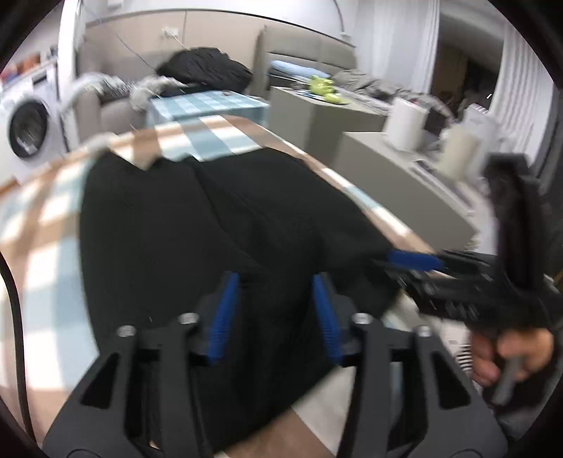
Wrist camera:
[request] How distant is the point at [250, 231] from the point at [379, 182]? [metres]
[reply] 0.313 m
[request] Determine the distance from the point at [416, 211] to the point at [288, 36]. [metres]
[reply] 2.786 m
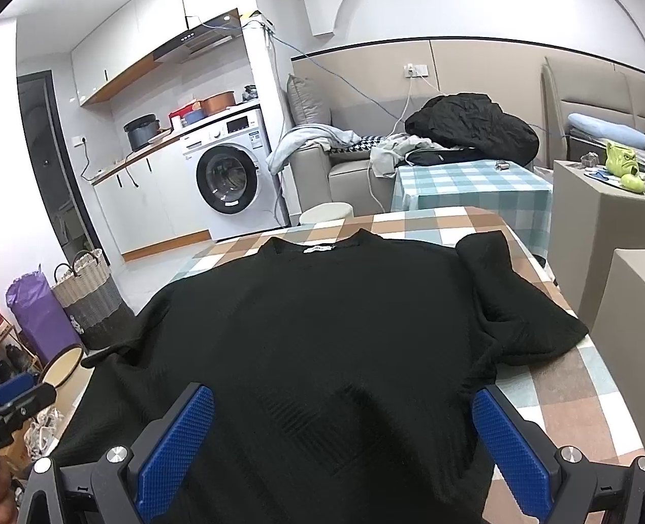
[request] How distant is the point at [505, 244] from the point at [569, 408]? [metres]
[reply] 0.245 m
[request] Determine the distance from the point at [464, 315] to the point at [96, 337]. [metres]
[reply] 1.770 m
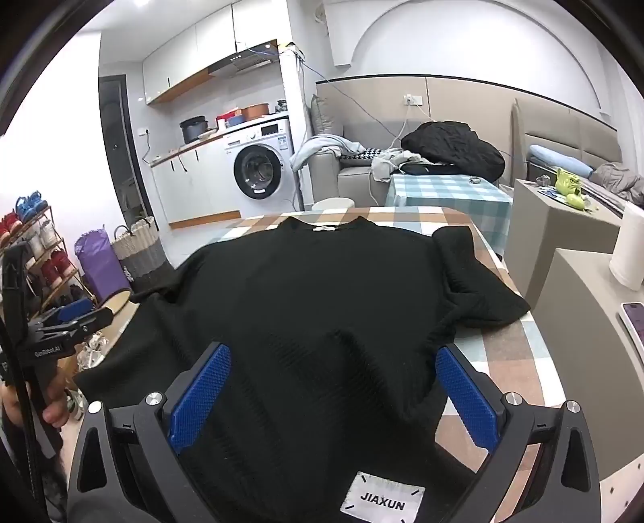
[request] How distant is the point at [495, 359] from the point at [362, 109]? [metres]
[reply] 2.385 m
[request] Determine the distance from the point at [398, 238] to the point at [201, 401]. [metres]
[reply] 0.415 m
